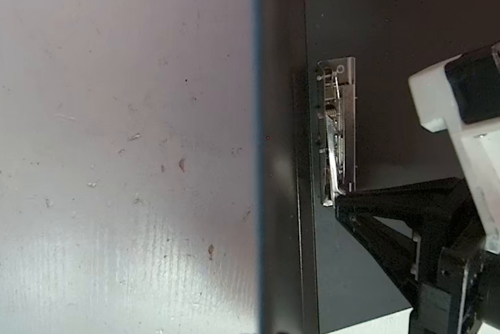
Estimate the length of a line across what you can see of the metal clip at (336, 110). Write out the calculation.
Actual size ≈ 9.3 cm
Edge pixels: (335, 59), (339, 194)
Size in pixels = √((339 - 335)² + (194 - 59)²) = 135 px
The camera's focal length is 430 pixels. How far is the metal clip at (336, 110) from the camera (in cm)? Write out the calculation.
Distance = focal length × actual size / size in pixels = 430 × 9.3 / 135 = 29.6 cm
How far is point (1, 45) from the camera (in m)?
0.240
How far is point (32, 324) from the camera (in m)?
0.276
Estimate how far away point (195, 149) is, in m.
0.282
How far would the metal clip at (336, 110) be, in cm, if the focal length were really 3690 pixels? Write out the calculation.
Distance = focal length × actual size / size in pixels = 3690 × 9.3 / 135 = 254.2 cm
